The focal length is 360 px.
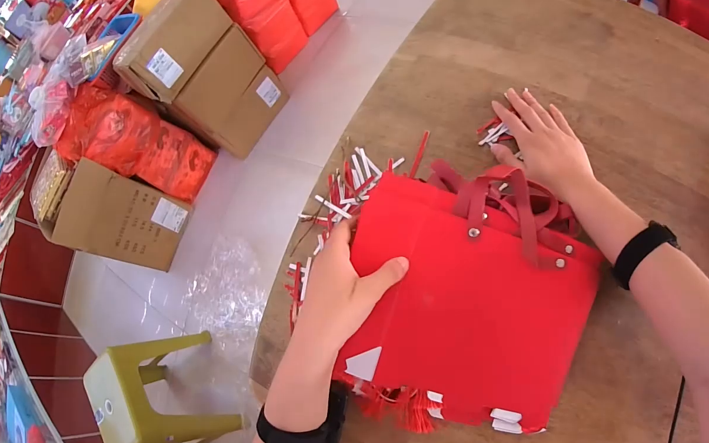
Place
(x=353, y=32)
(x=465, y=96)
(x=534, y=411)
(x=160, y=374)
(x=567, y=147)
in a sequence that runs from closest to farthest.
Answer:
1. (x=534, y=411)
2. (x=567, y=147)
3. (x=465, y=96)
4. (x=160, y=374)
5. (x=353, y=32)

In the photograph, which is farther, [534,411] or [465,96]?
[465,96]

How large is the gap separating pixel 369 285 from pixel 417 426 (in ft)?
0.53

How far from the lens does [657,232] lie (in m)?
0.22

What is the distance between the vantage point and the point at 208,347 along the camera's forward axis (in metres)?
1.26

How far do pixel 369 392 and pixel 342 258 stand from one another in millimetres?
145

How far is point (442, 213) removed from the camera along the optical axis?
1.024 ft

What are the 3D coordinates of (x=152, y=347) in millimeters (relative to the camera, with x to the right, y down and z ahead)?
(-836, 450, 1221)

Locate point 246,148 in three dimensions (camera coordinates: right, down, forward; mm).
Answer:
(-453, -306, 1432)

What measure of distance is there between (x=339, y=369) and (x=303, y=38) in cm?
159.8

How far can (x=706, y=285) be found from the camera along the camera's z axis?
0.17 m

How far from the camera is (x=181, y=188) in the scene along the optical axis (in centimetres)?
140.1

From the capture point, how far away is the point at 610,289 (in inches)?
11.30

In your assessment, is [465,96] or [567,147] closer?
[567,147]

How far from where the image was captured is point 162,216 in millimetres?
1330

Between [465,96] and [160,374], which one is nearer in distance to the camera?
[465,96]

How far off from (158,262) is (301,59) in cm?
106.5

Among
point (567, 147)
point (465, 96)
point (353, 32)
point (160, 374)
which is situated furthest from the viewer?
point (353, 32)

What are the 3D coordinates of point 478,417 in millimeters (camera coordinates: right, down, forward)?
(113, 188, 296)

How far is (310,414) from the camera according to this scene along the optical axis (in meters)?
0.27

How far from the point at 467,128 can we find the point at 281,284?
0.28 metres

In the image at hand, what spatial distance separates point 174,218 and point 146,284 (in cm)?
202.5

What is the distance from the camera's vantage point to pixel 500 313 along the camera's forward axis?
29.4cm
